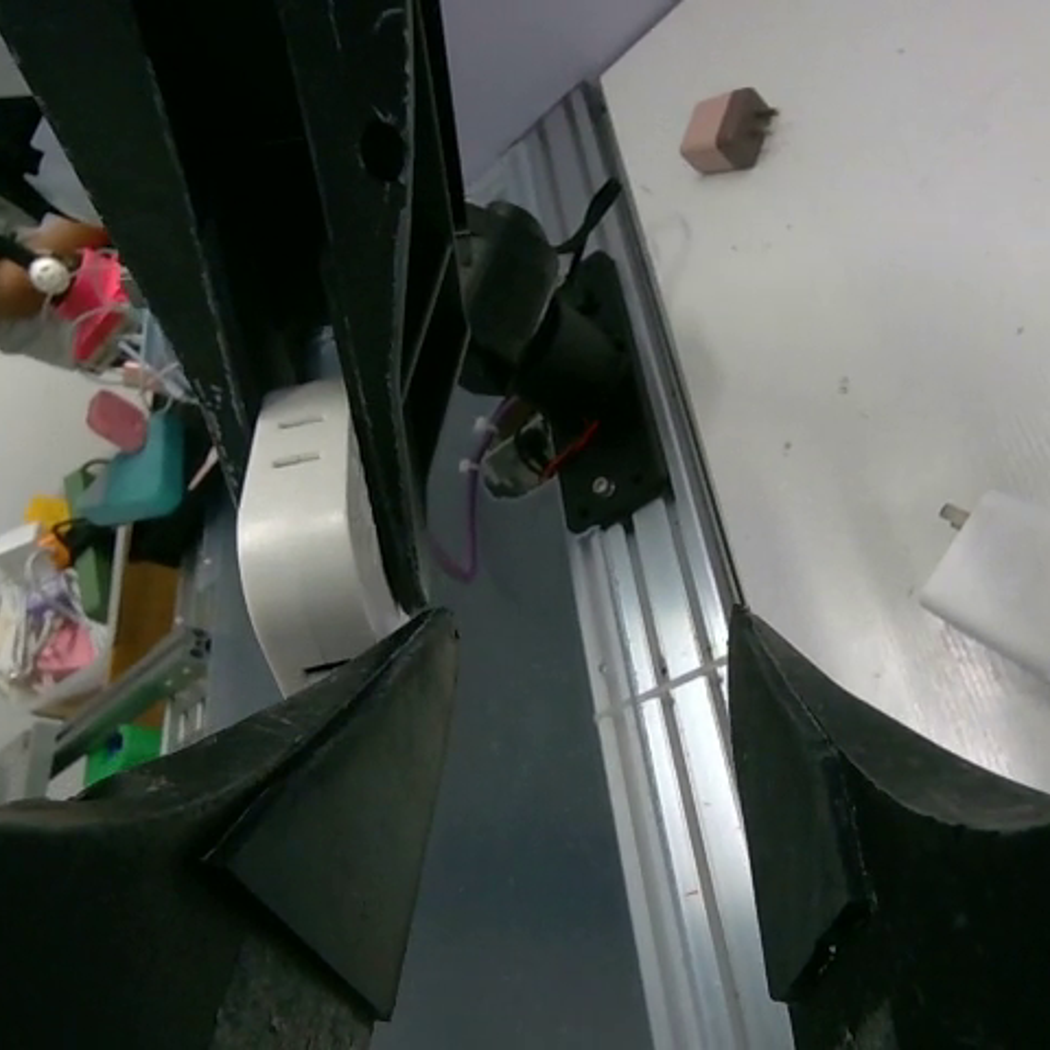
Q: If the lens is focused on the larger white adapter at 322,602, should I tell the photographer to turn the focus farther or nearer to sharpen the brown plug?
A: Farther.
Q: Turn the image upside down: which of the larger white adapter at 322,602 or the brown plug would now appear lower?
A: The brown plug.
Q: After rotating the image a quarter turn to the right, would the white plug adapter at 1031,585 sit below or above the brown plug?
A: Below.
Q: If the robot visits the white plug adapter at 1031,585 first and then the brown plug, which way does it travel between them, left or right?
A: Left.
Q: If a sensor reports each object's distance from the lens in meters, which reading would be lower, the larger white adapter at 322,602 or the brown plug?
A: The larger white adapter.
